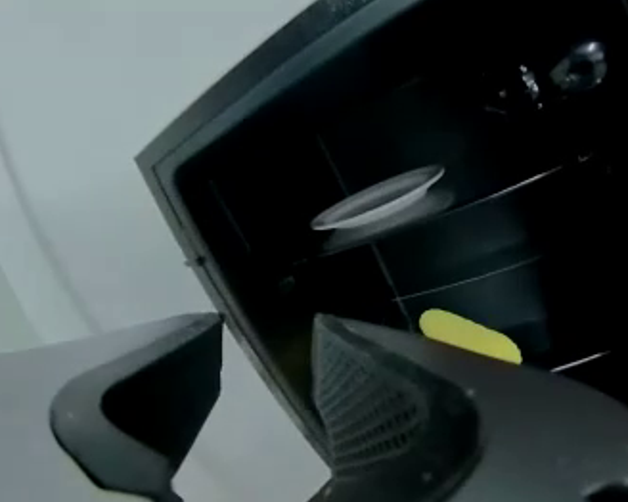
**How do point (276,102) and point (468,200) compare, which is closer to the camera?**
point (276,102)

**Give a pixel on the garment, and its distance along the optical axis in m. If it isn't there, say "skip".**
skip

